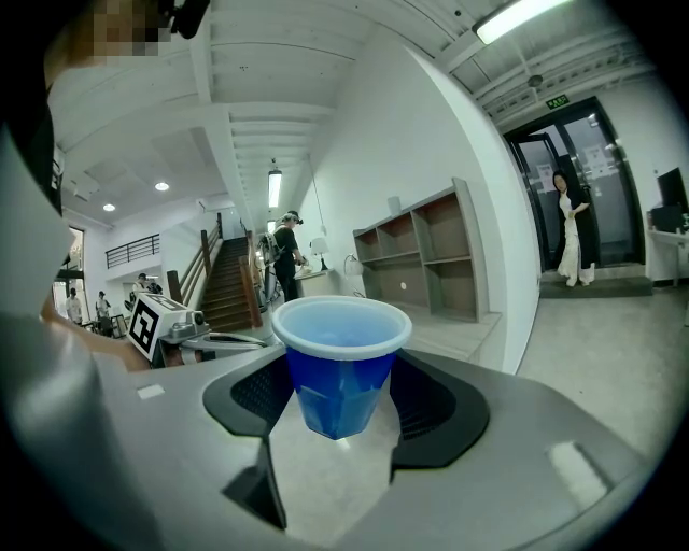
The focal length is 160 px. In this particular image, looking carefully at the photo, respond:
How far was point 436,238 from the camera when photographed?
79.3cm

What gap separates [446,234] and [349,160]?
114.0 cm

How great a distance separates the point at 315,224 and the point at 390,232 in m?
1.656

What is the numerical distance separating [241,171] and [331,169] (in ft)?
5.298

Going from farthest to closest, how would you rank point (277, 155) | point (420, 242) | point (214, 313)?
point (214, 313), point (277, 155), point (420, 242)

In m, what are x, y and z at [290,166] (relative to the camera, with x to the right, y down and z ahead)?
(-0.928, -1.798, 2.391)

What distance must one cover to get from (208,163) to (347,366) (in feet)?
14.421

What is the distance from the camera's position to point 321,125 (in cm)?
163.5

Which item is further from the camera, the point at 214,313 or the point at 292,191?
the point at 292,191

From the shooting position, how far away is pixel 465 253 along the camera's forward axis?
0.669 meters

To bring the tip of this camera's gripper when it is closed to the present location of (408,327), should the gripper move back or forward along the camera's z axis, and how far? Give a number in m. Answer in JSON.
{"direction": "back", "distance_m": 0.033}

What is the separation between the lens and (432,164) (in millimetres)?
700

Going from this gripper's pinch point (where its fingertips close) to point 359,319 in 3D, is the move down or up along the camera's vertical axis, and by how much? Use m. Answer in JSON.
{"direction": "up", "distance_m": 0.024}

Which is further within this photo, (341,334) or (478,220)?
(478,220)

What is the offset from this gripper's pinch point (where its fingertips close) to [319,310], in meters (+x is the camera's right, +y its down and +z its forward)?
(-0.009, -0.030, -0.009)

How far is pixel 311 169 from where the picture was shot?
2178 mm

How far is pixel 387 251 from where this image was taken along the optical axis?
105.2 cm

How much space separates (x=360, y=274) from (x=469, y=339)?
0.791 m

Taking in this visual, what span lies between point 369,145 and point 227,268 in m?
4.035

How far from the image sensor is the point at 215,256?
383.6 cm

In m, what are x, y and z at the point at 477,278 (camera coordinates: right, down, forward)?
(0.530, 0.024, 0.545)

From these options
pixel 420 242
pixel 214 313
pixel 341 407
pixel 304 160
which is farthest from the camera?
pixel 214 313

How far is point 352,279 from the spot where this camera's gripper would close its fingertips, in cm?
165.2

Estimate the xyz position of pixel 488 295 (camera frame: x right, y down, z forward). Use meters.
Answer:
(0.651, 0.105, 0.595)

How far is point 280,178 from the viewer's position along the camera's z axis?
2.129 metres

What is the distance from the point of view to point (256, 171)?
224.6cm
